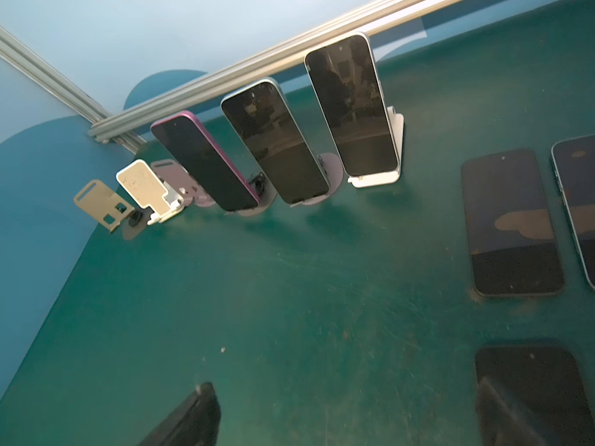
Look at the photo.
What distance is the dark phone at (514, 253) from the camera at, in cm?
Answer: 27 cm, roughly.
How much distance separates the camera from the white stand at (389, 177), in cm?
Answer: It's 37 cm away.
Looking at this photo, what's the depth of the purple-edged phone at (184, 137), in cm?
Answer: I'd estimate 35 cm.
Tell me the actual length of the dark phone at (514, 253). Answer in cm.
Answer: It measures roughly 15 cm.
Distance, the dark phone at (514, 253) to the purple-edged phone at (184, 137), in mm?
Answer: 376 mm or so.
